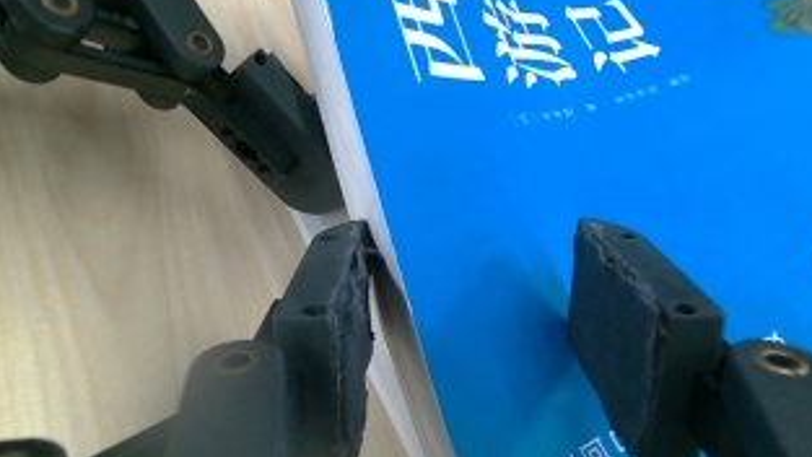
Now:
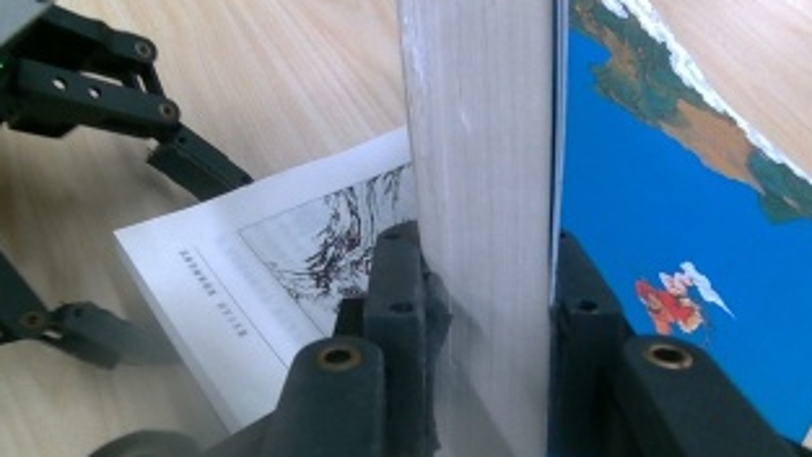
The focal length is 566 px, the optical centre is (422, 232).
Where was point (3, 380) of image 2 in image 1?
[59, 295]
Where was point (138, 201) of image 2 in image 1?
hidden
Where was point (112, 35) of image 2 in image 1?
out of view
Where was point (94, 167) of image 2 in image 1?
hidden
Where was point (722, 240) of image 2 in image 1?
out of view
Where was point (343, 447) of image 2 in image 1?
on the gripper
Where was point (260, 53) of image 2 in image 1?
out of view
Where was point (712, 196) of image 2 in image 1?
out of view
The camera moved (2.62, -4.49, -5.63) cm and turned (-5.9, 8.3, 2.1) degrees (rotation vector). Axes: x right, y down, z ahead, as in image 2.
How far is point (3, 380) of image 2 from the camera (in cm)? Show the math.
Match in image 1: (59, 295)
Lens distortion: small
With the camera's turn undone = (59, 295) rotated by (5.9, -8.3, -2.1) degrees = (-64, 256)
Shift in y = 256 - 380 = -124 px
Pixels from centre = 256 - 232 = 24 px
Depth = (focal length * move down - pixels from centre * move ahead) / shift = (566 * (-4.49) - 24 * (-5.63)) / (-124) = (-2541.34 - (-135.12)) / (-124) = -2406.22 / (-124) = 19.4 cm
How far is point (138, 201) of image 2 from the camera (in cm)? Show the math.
Match in image 1: hidden, so can't triangulate
Depth by eye ~ 23.1 cm
